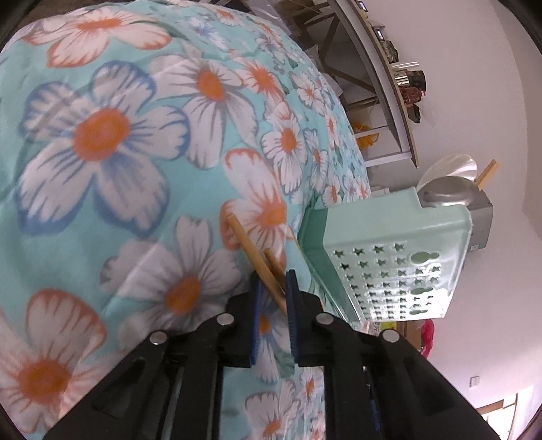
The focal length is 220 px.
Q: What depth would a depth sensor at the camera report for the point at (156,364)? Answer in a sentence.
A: I'd say 4.9 cm.
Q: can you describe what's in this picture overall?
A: a dark gripper reaches over a light blue cloth covered in white, blue and orange flowers, with a couple of thin brown sticks near its tips. behind it is a pale green container with holes in its side and some utensils sticking out. further back there's a rack with things on it against a plain pale wall.
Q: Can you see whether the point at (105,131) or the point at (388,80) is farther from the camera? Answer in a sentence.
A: The point at (388,80) sits farther back.
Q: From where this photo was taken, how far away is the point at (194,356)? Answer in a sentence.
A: The camera is 5.7 cm from the point at (194,356).
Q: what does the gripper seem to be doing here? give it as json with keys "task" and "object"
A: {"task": "picking up or placing a thin stick", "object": "thin brown stick"}
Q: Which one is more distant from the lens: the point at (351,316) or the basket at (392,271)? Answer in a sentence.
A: I think the point at (351,316).
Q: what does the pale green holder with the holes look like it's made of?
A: it looks like it's made of plastic.
